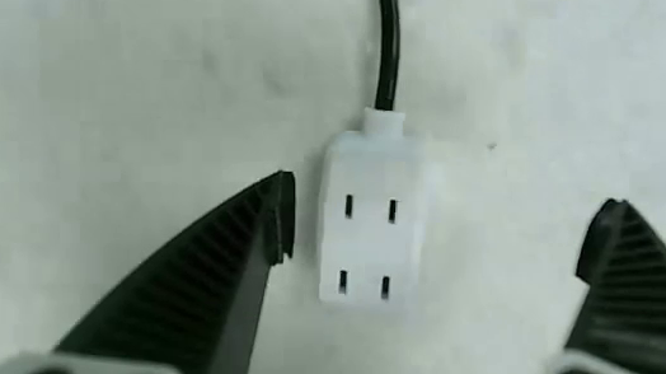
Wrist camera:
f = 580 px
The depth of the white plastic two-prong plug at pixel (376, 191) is 7 in.
